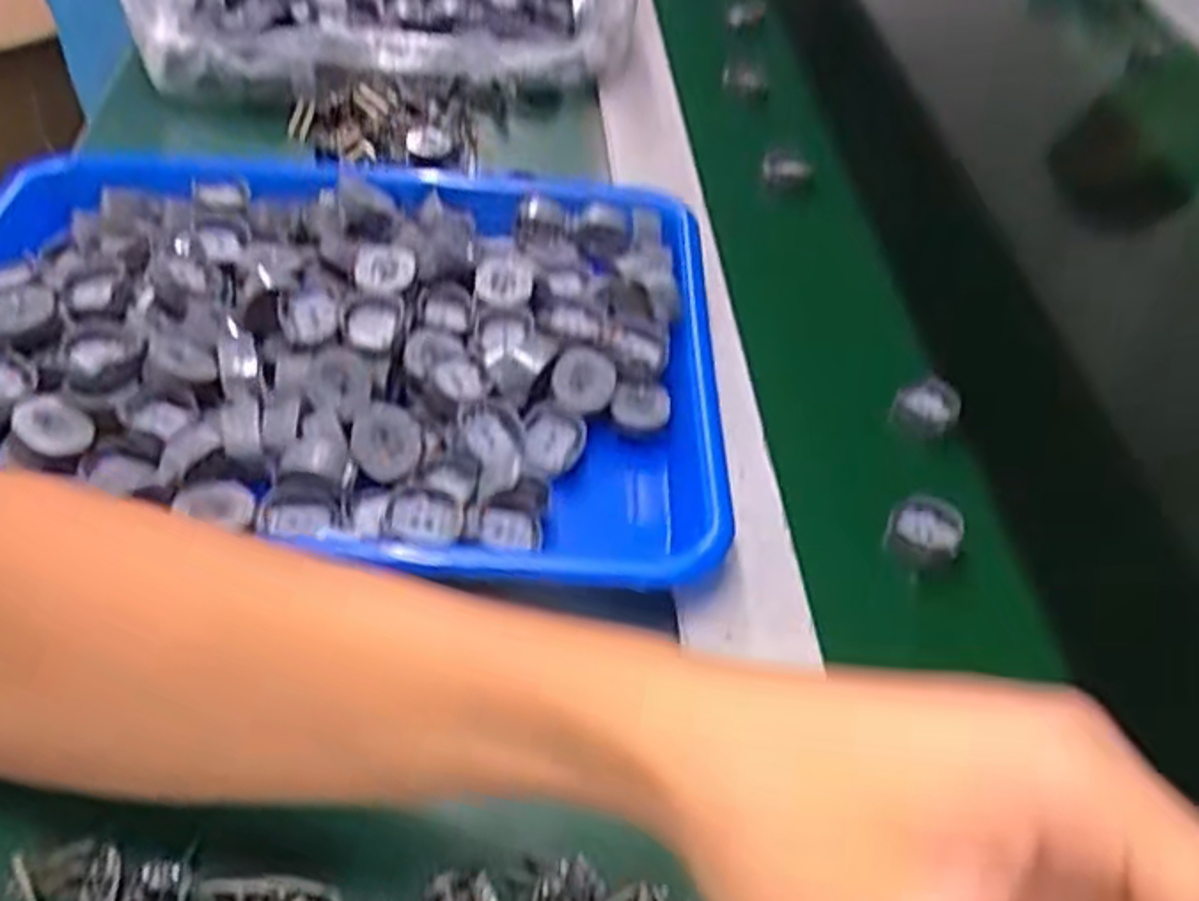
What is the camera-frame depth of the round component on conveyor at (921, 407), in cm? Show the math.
Edges: (890, 407), (962, 407)
True size parallel to the image plane ≈ 3.3 cm
Size in pixels = 962 - 890 = 72 px
Focal length ≈ 1030 px
Depth = focal length · true size / size in pixels = 1030 · 3.3 / 72 = 47.2 cm
